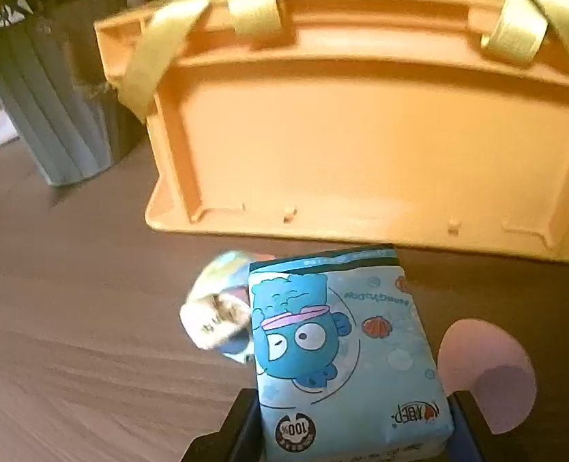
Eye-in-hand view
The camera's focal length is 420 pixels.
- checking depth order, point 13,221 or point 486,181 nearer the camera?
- Point 486,181
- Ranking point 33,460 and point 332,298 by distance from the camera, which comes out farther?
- Point 33,460
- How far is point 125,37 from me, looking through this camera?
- 7.3 inches
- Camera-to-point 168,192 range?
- 10.1 inches
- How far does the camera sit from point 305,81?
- 7.5 inches
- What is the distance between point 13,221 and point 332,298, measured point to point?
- 13.5 inches
